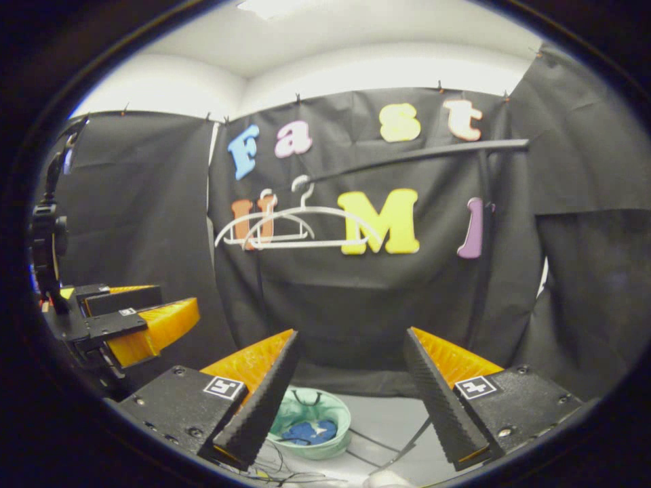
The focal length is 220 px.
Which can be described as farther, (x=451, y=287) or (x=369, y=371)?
(x=369, y=371)

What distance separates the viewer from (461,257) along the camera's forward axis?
0.80 m

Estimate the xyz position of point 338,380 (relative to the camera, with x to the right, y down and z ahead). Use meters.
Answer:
(0.052, 0.952, 1.089)

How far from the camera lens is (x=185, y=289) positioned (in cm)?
104.3

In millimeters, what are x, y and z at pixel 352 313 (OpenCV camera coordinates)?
(122, 376, 979)

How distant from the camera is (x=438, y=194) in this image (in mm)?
808

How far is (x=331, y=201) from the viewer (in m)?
0.97

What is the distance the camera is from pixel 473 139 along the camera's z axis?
71.8 centimetres

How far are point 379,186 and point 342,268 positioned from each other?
44.3 cm

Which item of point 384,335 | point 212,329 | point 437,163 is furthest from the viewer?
point 212,329

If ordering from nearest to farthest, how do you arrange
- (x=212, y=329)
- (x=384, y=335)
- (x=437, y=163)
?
(x=437, y=163)
(x=384, y=335)
(x=212, y=329)

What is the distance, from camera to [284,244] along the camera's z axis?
41.23 inches

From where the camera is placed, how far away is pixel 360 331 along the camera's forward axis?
98.6cm

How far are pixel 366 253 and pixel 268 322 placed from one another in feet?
2.29

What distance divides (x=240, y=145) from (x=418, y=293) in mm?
1380

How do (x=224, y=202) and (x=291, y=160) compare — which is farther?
(x=224, y=202)

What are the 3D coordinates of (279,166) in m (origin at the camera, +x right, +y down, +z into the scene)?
(-0.259, -0.471, 1.084)

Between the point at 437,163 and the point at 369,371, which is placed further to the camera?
the point at 369,371

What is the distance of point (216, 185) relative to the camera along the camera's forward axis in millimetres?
1199

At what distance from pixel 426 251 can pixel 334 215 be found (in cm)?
43.9

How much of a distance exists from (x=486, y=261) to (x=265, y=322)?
1174 mm

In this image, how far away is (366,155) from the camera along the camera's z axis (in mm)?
927

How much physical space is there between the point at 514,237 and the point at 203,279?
5.362 ft
